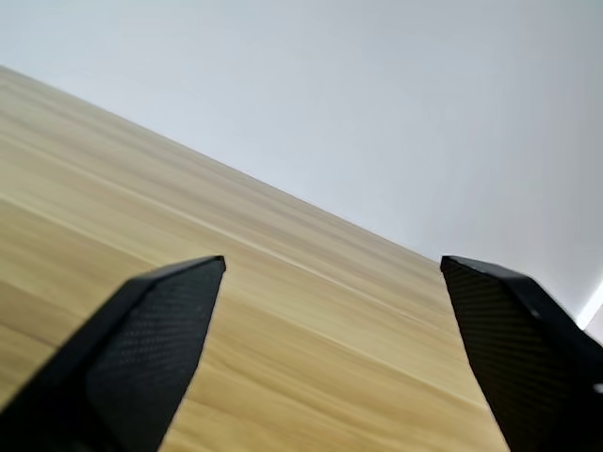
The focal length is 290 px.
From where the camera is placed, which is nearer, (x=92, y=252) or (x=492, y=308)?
(x=492, y=308)

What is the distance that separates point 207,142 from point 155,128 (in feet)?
0.34

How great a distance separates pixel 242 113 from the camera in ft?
1.77

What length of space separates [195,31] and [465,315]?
1.983ft

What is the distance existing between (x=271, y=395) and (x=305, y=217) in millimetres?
382

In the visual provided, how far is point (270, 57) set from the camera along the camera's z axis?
0.50 m

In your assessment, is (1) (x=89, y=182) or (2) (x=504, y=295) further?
(1) (x=89, y=182)

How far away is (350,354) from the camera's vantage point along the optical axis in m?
0.25

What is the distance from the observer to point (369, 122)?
21.09 inches

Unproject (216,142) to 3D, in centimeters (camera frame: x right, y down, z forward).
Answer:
(-17.6, -19.4, 56.6)

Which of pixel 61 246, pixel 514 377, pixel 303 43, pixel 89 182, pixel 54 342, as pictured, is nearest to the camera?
pixel 514 377

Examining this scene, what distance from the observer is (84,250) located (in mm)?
222

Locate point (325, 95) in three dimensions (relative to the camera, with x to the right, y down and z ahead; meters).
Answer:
(0.037, -0.265, 0.522)

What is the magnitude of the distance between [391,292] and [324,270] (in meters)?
0.10

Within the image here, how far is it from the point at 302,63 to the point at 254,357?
0.50m

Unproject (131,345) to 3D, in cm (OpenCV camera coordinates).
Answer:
(-3.3, 2.0, 5.5)

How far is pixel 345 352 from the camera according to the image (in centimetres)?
25.1

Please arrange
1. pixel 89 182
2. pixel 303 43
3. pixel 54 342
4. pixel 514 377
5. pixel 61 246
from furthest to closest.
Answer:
pixel 303 43, pixel 89 182, pixel 61 246, pixel 54 342, pixel 514 377

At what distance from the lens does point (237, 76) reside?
517 millimetres

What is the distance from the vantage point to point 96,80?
529mm

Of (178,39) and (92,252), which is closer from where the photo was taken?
(92,252)

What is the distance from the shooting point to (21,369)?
0.14 metres

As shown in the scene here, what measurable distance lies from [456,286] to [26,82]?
2.452ft
